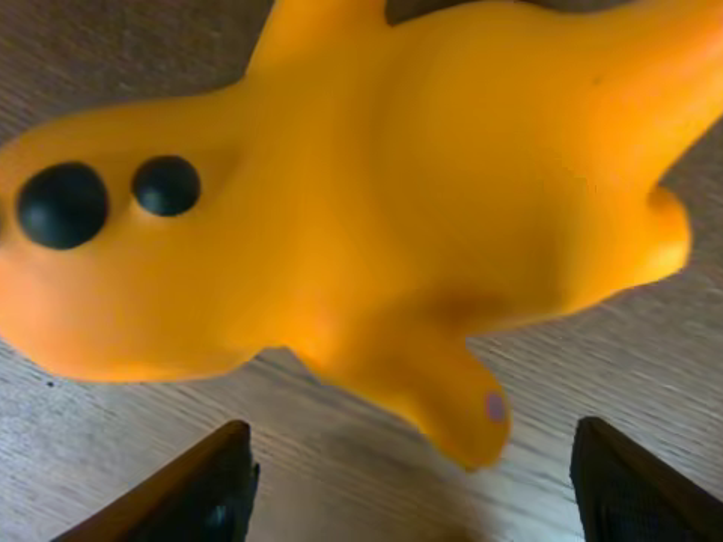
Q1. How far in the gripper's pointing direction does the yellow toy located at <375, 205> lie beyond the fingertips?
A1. 1.1 cm

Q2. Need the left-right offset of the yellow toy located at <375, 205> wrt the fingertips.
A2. Left by 0.7 cm

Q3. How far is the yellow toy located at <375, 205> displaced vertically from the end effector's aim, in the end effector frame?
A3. Up by 4.5 cm

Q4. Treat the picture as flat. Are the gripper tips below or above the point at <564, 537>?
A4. Above

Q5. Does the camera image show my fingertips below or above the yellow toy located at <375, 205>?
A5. Below

